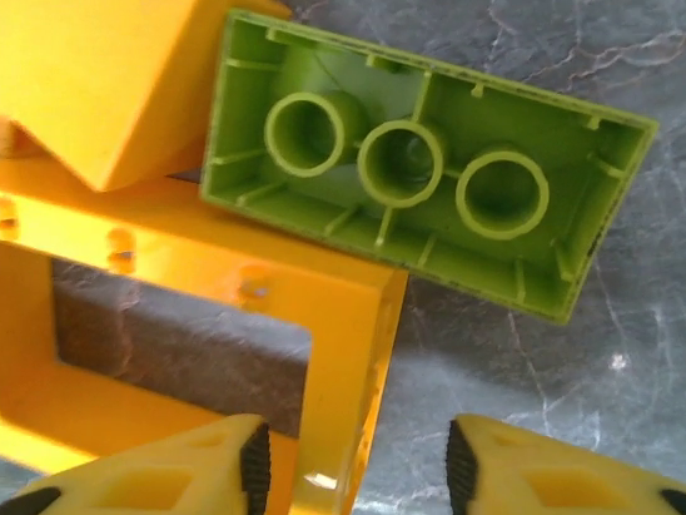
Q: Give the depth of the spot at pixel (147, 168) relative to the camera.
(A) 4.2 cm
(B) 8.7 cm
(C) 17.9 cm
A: B
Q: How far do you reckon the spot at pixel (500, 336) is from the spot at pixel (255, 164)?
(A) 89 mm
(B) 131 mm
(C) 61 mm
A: C
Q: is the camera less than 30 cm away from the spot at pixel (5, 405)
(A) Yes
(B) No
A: A
